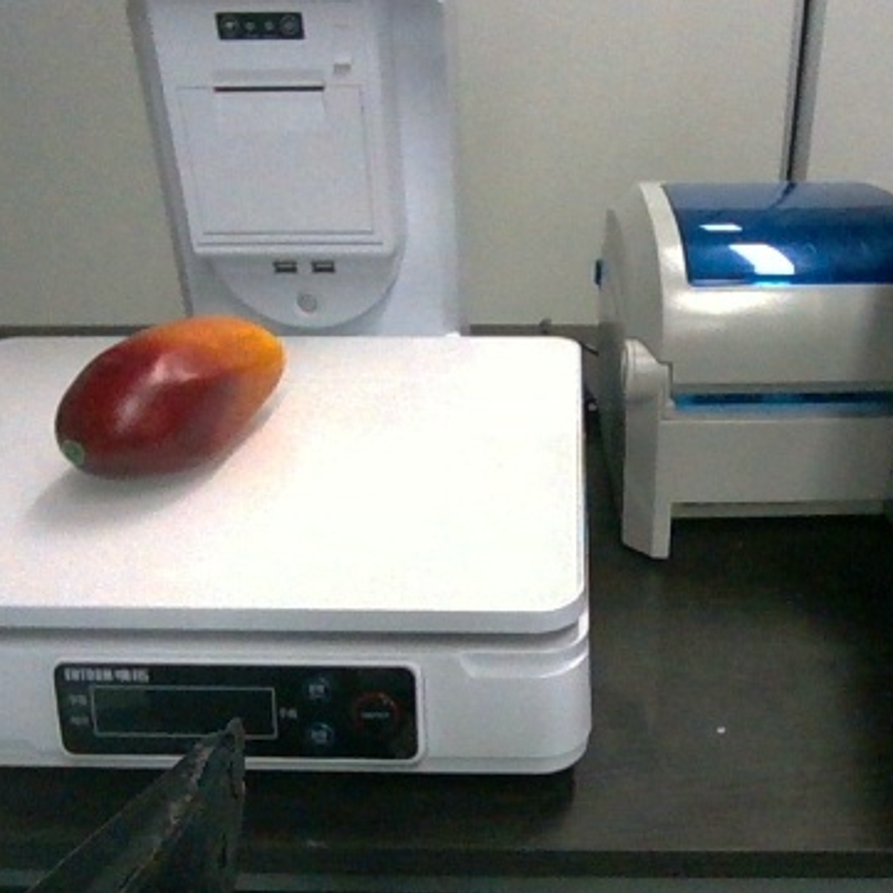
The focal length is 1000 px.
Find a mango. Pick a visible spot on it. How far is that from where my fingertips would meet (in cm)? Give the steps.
Where the fingertips would meet: pixel (636, 756), depth ≈ 10.1 cm
Mango: pixel (169, 399), depth ≈ 40.0 cm
Ahead = object depth - fingertip depth = 40.0 - 10.1 = 29.9 cm
Right of the fingertips ≈ -16.2 cm
Down from the fingertips ≈ -7.6 cm
Straight-line distance = √(ahead² + right² + down²) = √(29.9² + (-16.2)² + (-7.6)²) = 34.8 cm
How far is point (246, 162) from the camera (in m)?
0.570
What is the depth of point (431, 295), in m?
0.652
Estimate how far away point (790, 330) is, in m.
0.477
